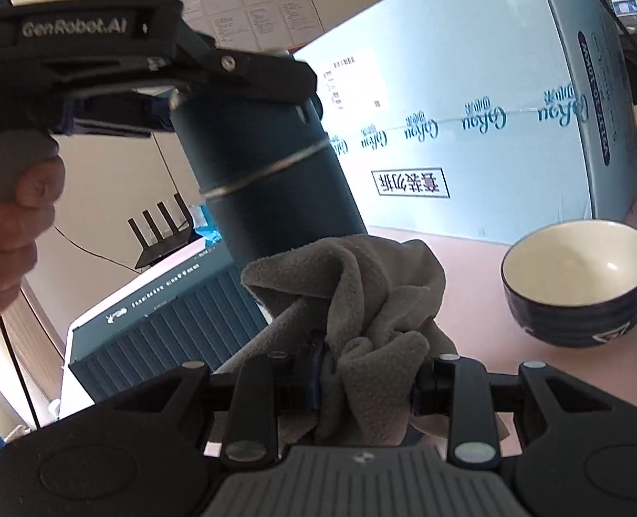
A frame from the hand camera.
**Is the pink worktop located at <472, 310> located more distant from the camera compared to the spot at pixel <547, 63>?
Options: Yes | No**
Yes

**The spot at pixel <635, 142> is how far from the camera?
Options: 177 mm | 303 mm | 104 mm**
303 mm

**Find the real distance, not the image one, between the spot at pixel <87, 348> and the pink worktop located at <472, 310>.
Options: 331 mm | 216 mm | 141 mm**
331 mm

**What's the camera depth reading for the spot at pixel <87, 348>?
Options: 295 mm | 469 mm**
295 mm

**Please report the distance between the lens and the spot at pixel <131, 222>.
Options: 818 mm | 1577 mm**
1577 mm

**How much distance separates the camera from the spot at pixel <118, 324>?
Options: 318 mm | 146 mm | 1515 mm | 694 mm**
318 mm

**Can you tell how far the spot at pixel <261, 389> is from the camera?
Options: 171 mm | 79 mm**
79 mm

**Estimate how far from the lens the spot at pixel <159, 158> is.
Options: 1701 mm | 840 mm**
1701 mm

